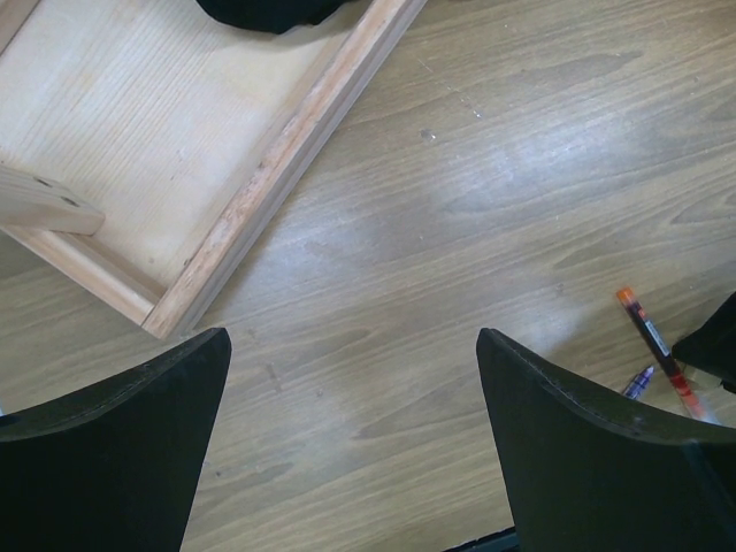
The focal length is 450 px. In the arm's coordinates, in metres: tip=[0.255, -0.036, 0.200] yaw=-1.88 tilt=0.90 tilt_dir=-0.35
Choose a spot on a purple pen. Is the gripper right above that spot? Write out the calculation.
Purple pen: at (637, 385)
Going straight down, the gripper lands at: (353, 313)
Gap right in the picture ≈ 0.215 m
Gap up in the picture ≈ -0.057 m
Picture right, in the arm's axes = (cos(yaw), sin(yaw)) = (cos(-1.88), sin(-1.88)) = (-0.304, -0.953)
Picture up, in the arm's axes = (-sin(yaw), cos(yaw)) = (0.953, -0.304)
Move = gap right * picture right + gap up * picture up = 0.215 * (-0.304, -0.953) + (-0.057) * (0.953, -0.304) = (-0.120, -0.188) m
Goal = tip + move = (0.255, -0.036) + (-0.120, -0.188) = (0.135, -0.224) m
Distance to move = sqrt((-0.120)^2 + (-0.188)^2) = 0.223 m
Lined up (within 0.02 m)? 0.223 >= 0.02, so no
